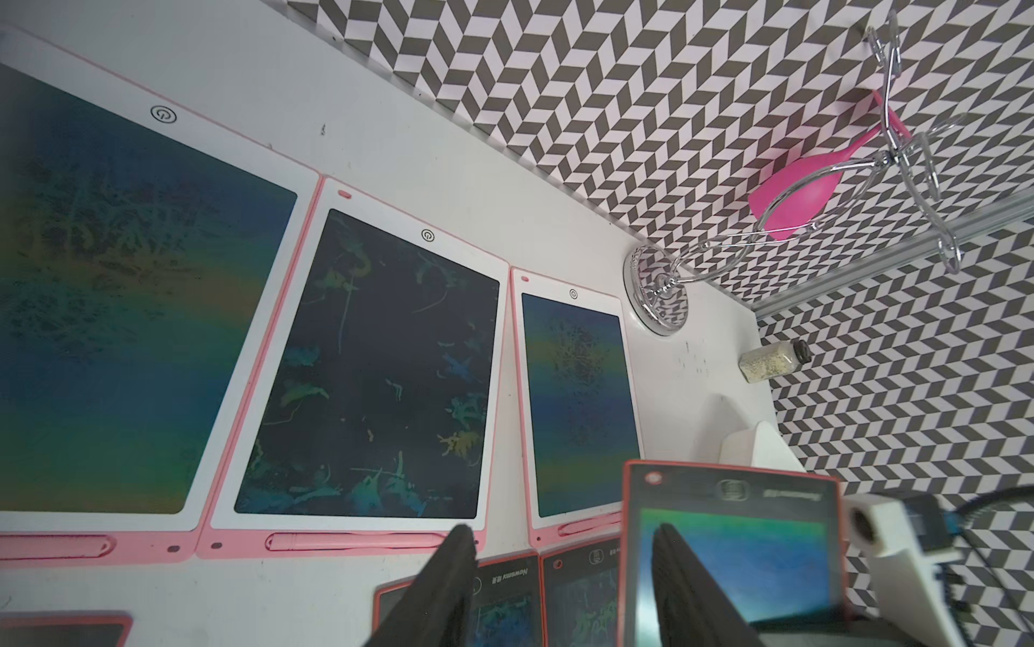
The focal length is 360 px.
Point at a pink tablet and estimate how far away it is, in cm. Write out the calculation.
Pixel: (152, 221)
Endpoints: (160, 96), (160, 561)
Span in the image = 561 - 96 = 465 px
True span: about 30.7 cm
Depth = focal length * true span / span in the image = 360 * 30.7 / 465 = 23.8 cm
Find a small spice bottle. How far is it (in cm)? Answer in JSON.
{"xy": [773, 360], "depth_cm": 69.2}
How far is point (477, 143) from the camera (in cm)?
46.3
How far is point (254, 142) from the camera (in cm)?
30.5
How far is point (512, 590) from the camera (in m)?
0.33
